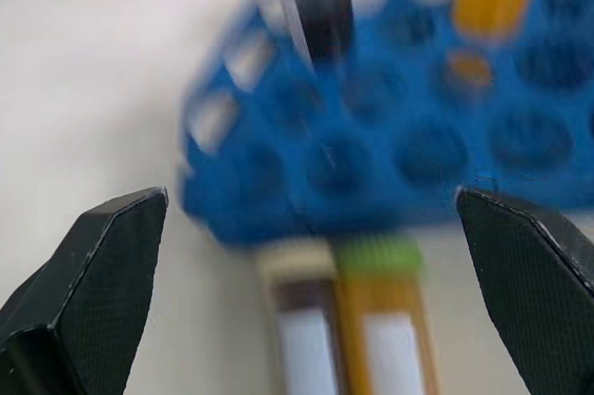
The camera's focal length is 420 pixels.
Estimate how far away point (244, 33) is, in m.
0.21
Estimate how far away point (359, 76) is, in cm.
18.4
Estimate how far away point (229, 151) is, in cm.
18.4
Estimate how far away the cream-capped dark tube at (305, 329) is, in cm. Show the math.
Physical size ≈ 2.4 cm
Edges: (277, 335), (338, 324)
Size in the image = √((338 − 277)² + (335 − 324)²) = 62 px
Distance from the camera = focal length × physical size ÷ size in the image = 420 × 2.4 ÷ 62 = 16.3 cm
